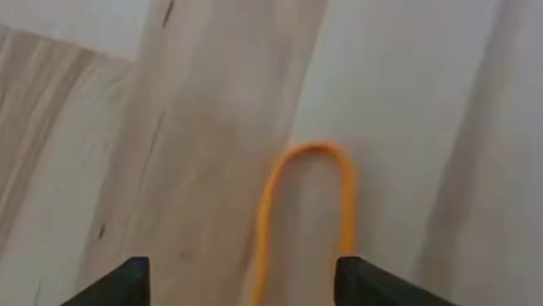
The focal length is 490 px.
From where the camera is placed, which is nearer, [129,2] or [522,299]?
[129,2]

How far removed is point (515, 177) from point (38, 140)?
0.127 metres

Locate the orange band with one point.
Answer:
(306, 278)

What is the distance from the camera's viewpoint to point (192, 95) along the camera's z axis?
0.409ft

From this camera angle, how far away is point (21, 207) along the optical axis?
11.7cm

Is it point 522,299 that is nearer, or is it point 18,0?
point 18,0

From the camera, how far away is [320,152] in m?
0.131

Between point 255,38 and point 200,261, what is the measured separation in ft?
0.196

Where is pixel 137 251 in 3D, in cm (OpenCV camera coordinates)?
(-3.5, 2.6, 12.3)

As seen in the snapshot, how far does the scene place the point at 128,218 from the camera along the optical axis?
122mm

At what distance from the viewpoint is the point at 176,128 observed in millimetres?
124

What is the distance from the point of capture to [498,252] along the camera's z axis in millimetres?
141

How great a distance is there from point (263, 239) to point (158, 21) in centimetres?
6.2

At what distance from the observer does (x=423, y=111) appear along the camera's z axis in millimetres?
136

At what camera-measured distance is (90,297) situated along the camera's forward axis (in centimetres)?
7.8

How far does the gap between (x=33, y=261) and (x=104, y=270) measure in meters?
0.019

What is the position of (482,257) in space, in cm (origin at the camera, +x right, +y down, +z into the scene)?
(5.7, 2.9, 14.0)
